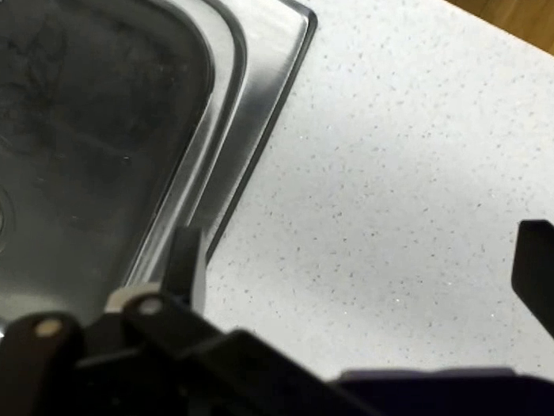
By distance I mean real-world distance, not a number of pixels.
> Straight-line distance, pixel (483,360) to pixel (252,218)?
~22.8 centimetres
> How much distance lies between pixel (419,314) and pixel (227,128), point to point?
~21.5 centimetres
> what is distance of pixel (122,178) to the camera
~54.5 centimetres
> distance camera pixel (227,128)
~41.0 centimetres
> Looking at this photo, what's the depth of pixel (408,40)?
~40.0 centimetres
